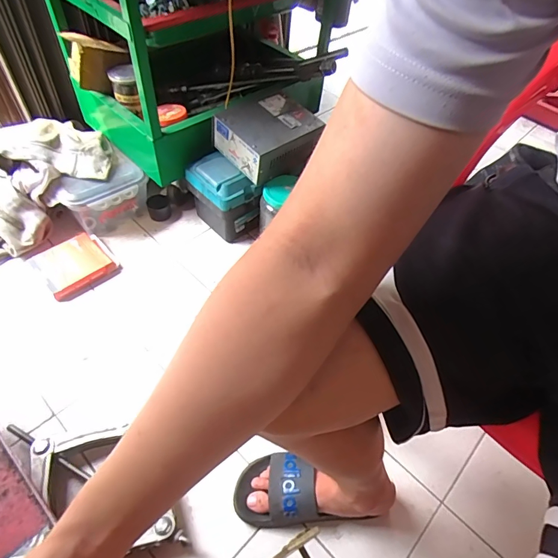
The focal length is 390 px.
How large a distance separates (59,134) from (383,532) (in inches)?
42.19

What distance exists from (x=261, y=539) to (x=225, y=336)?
543 mm

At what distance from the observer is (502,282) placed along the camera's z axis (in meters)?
0.32

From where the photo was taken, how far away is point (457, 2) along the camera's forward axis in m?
0.16

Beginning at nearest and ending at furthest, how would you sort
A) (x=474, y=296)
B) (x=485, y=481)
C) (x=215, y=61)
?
(x=474, y=296) < (x=485, y=481) < (x=215, y=61)

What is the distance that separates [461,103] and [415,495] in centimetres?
71.5

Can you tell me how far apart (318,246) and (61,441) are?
637mm

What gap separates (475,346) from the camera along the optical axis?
33.5 cm

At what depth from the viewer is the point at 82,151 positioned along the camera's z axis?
2.998ft

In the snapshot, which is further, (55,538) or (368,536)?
(368,536)

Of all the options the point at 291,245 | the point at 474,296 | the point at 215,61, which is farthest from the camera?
the point at 215,61

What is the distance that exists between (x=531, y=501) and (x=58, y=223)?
3.725 feet

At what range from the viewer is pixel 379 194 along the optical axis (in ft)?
0.67

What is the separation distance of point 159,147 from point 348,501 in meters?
0.79

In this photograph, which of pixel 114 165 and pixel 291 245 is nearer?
pixel 291 245

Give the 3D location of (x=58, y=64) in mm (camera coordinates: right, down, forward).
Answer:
(-569, -555, 1015)

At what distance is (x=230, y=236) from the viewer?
1005 mm

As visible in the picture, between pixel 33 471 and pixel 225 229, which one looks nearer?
pixel 33 471

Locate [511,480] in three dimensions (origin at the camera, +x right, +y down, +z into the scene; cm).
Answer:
(42.8, 37.0, 72.4)

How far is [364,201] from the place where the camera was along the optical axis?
0.684 feet

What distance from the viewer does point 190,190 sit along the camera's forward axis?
982 mm

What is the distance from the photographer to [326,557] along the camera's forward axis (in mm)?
632

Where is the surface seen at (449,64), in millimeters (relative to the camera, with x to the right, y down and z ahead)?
(74, -93, 170)
